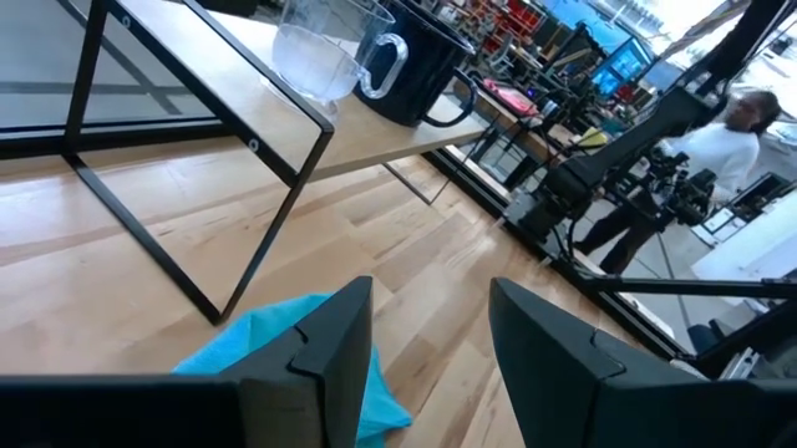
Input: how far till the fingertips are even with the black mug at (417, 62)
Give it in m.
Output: about 0.289 meters
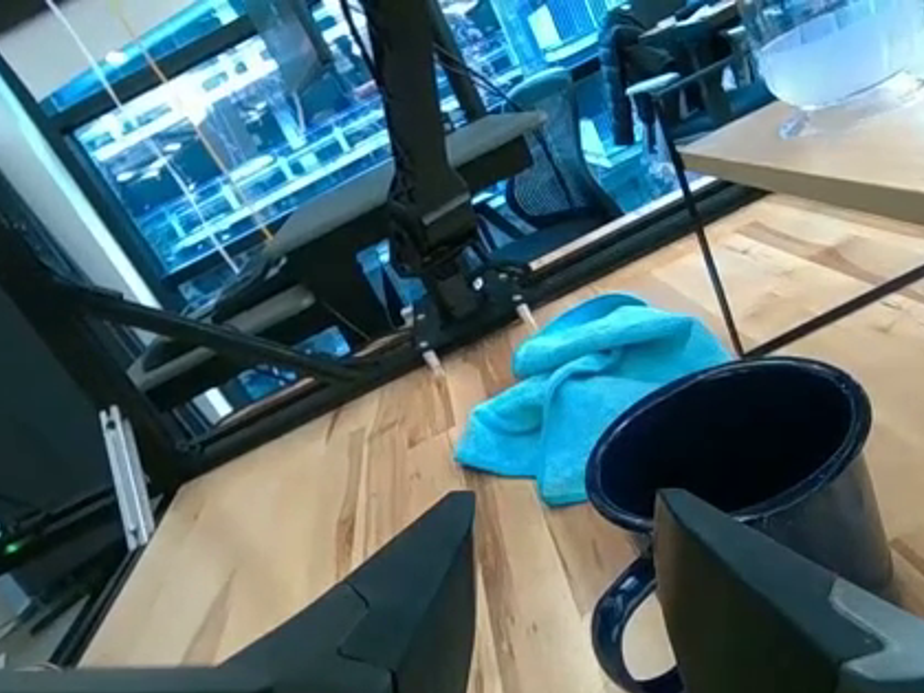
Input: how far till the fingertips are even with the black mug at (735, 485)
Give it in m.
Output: about 0.183 meters
